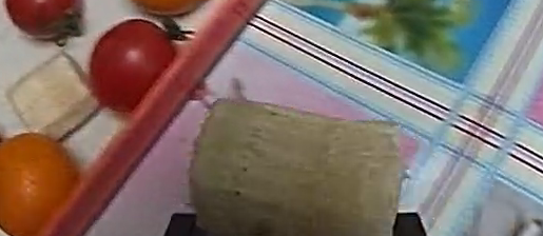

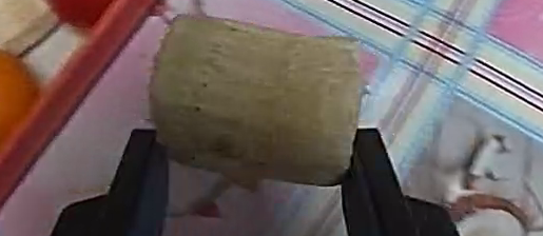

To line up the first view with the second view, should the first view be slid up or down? up
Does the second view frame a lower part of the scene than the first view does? yes
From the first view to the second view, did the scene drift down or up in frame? up
